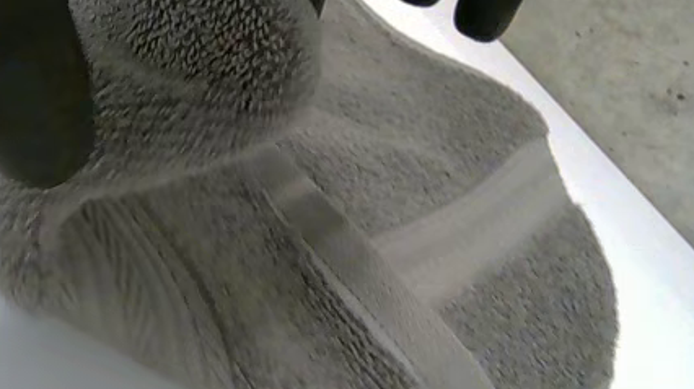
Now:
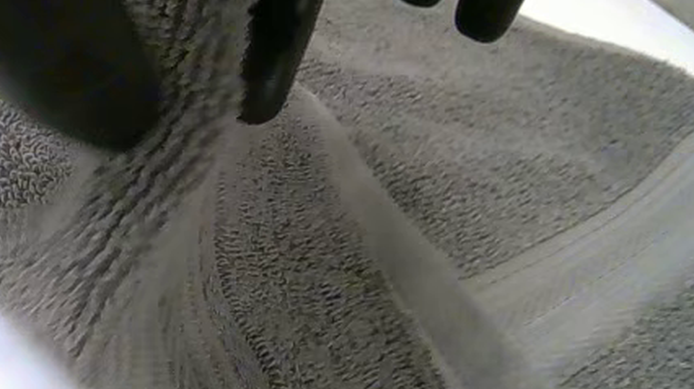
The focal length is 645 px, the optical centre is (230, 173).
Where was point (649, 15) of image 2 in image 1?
[495, 50]
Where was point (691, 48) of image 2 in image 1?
[524, 83]
